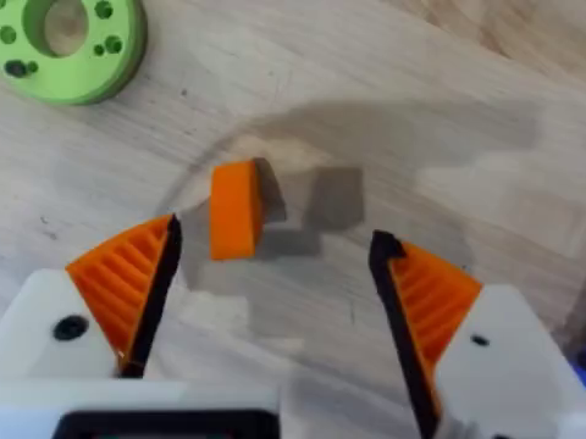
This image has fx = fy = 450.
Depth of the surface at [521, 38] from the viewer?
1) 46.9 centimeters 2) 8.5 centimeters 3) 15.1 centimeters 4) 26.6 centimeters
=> 4
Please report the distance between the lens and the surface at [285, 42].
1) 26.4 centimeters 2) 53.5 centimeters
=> 1
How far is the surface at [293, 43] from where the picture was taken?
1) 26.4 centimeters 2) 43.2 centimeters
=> 1
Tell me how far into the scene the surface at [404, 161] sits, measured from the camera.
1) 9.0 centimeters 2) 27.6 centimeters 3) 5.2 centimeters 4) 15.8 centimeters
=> 2
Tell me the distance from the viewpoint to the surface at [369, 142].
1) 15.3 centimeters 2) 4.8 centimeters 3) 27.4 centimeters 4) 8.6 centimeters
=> 3
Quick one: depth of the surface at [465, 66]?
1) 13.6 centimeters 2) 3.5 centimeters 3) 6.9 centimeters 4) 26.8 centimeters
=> 4
